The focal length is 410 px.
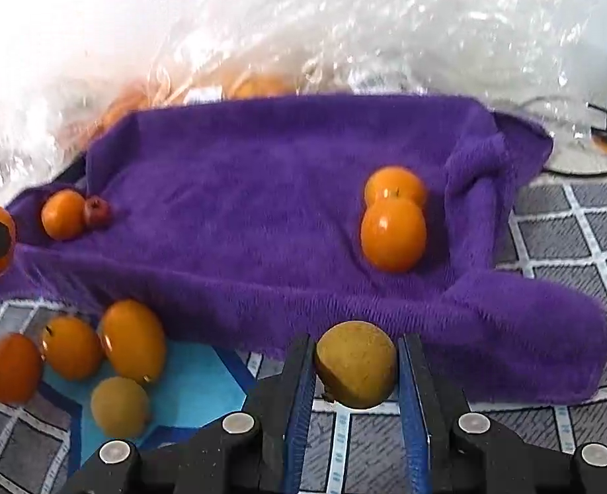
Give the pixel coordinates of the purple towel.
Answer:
(249, 189)

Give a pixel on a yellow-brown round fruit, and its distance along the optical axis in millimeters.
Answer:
(356, 371), 104 millimeters

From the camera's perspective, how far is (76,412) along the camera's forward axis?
0.553 ft

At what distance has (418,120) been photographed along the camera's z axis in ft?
0.921

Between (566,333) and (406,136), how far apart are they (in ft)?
0.656

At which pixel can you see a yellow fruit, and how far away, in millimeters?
[120,408], 148 millimeters

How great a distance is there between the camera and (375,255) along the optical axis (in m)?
0.187

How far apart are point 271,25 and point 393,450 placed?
40.0 centimetres

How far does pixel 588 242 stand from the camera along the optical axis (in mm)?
182

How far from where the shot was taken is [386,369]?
0.346 ft

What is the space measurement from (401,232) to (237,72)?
0.298 metres

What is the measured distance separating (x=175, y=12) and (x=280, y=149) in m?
0.277

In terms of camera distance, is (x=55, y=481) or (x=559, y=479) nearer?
(x=559, y=479)

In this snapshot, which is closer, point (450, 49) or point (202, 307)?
point (202, 307)

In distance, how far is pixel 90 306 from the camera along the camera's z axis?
0.698 feet

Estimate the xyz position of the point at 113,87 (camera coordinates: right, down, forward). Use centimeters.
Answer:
(-23.2, -18.6, 42.5)

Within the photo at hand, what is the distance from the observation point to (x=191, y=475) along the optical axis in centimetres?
6.2

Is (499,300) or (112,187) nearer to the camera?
(499,300)

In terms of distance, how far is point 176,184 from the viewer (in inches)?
12.09

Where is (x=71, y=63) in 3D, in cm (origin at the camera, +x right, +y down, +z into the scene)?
(-36.0, -27.0, 50.0)
